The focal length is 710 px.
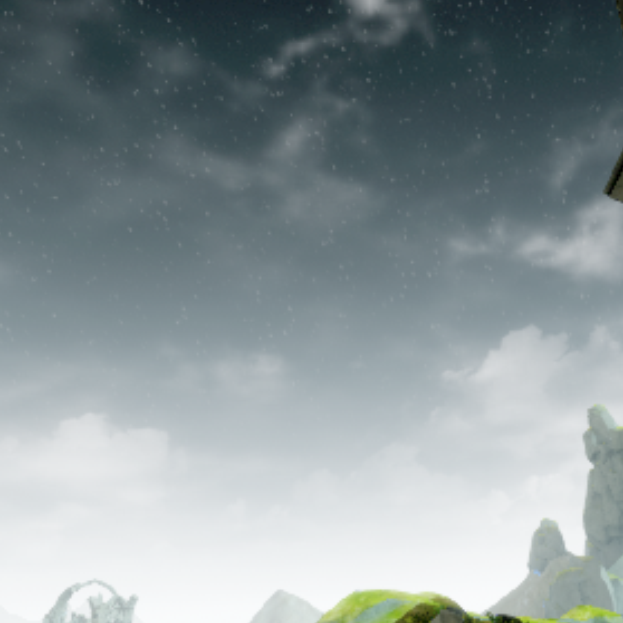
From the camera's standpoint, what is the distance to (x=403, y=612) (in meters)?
24.0

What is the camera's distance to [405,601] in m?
24.5

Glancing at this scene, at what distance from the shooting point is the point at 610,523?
237 ft

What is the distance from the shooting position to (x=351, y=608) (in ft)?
80.4
